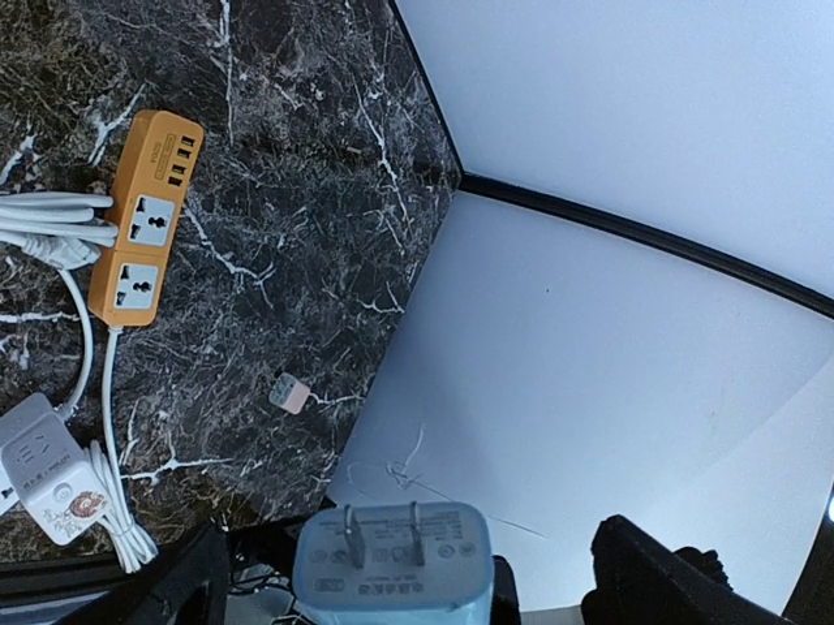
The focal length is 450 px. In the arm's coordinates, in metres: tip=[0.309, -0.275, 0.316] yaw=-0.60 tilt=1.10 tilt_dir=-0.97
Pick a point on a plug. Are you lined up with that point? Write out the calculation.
Plug: at (392, 567)
Where the gripper would land if lowered straight down: left of the picture
Offset right in the picture ≈ -0.008 m (as if seen from straight overhead; perspective puts the point's pixel right of the landing spot)
Offset up in the picture ≈ 0.010 m
Picture right, in the arm's axes = (cos(yaw), sin(yaw)) = (cos(-0.60), sin(-0.60)) = (0.825, -0.565)
Picture up, in the arm's axes = (-sin(yaw), cos(yaw)) = (0.565, 0.825)
Move = offset right · picture right + offset up · picture up = -0.008 · (0.825, -0.565) + 0.010 · (0.565, 0.825) = (-0.001, 0.013) m
Goal = tip + move = (0.309, -0.275) + (-0.001, 0.013) = (0.308, -0.262) m
Distance to move = √((-0.001)² + 0.013²) = 0.013 m
Lined up (within 0.02 m)? 0.013 < 0.02, so yes
